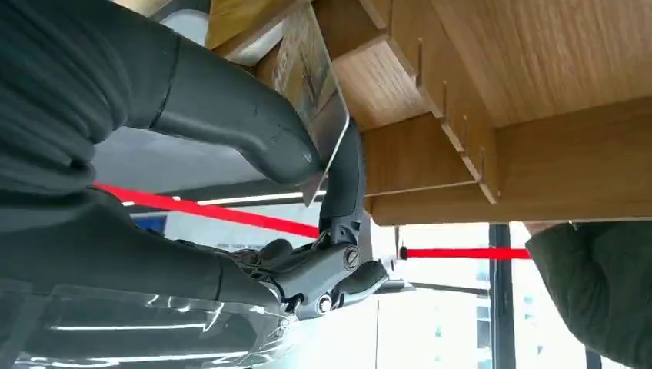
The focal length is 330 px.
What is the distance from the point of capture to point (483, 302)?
3.120 metres

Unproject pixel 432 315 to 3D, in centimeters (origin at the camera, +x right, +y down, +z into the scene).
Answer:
(107.4, 131.1, 337.0)

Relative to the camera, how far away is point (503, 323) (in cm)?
281.6

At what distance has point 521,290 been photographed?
2.971 m

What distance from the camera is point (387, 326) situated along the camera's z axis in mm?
3626

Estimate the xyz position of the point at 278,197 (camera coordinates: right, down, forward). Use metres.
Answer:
(-0.526, 0.121, 3.648)

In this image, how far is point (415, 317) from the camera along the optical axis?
346.9cm

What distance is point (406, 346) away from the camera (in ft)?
11.364

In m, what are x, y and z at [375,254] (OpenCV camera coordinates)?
(0.193, 0.267, 1.322)

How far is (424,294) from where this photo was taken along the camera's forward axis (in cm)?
347.0

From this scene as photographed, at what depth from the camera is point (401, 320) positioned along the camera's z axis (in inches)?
139.90

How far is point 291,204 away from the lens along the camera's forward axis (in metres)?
3.545
